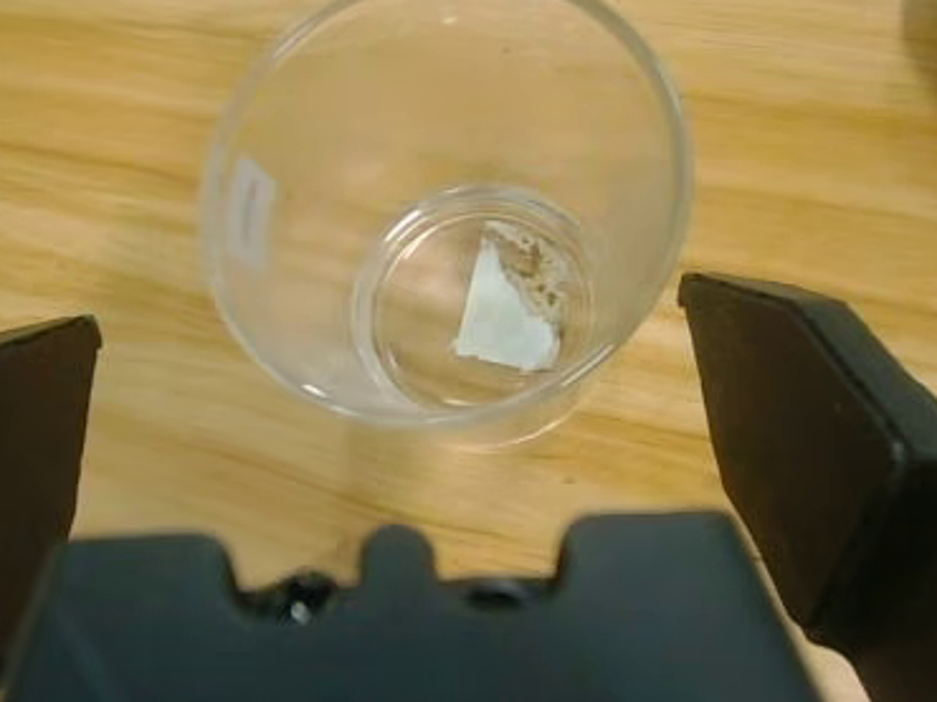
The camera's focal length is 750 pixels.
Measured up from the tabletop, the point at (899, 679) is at 4 inches.
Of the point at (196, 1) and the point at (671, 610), the point at (671, 610) is higher.
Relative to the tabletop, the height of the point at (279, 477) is 0 inches.
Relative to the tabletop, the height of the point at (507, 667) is 5 inches.
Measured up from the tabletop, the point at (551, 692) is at 5 inches.
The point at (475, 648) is 5 inches above the tabletop.
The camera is 7 inches above the tabletop.
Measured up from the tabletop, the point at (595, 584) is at 5 inches.
